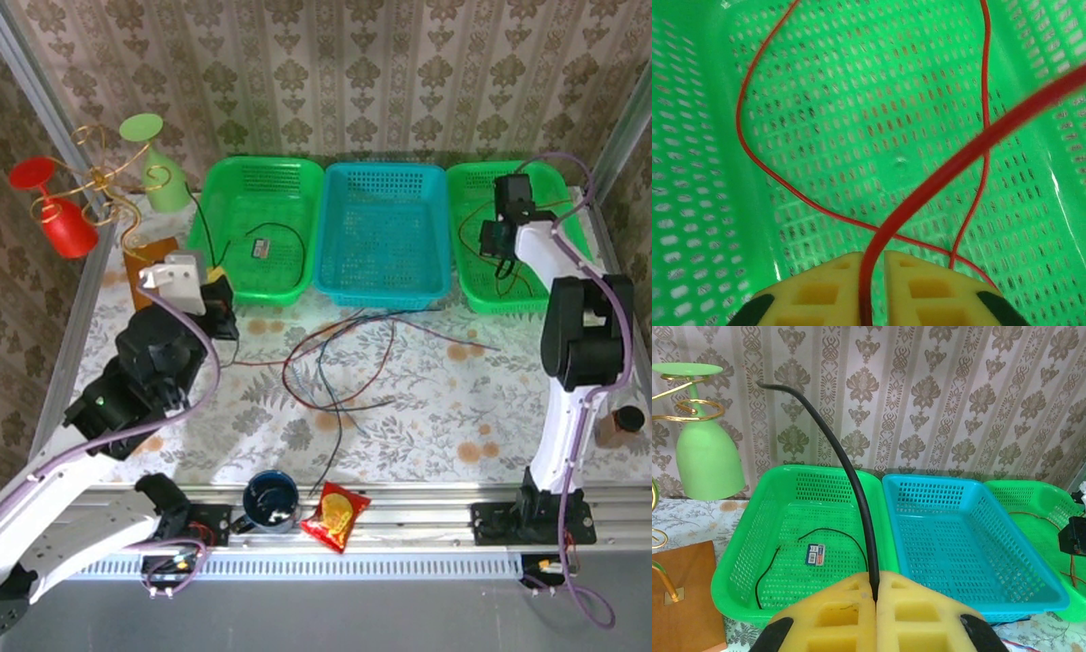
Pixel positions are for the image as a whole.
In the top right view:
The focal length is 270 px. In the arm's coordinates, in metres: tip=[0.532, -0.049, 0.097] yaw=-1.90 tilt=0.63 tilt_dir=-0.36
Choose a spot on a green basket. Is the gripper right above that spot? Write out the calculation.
Green basket: pixel (855, 102)
Spot straight below the gripper: (870, 243)
Error right in the picture ≈ -0.009 m
Error up in the picture ≈ 0.091 m
Picture right, in the arm's axes = (cos(yaw), sin(yaw)) = (cos(-1.90), sin(-1.90)) = (-0.323, -0.946)
Picture up, in the arm's axes = (-sin(yaw), cos(yaw)) = (0.946, -0.323)
Move = error right · picture right + error up · picture up = -0.009 · (-0.323, -0.946) + 0.091 · (0.946, -0.323) = (0.089, -0.021) m
New position = tip + move = (0.532, -0.049) + (0.089, -0.021) = (0.621, -0.070) m
Distance to move = √(0.089² + (-0.021)²) = 0.091 m
Lined up (within 0.02 m)? 0.091 ≥ 0.02, so no
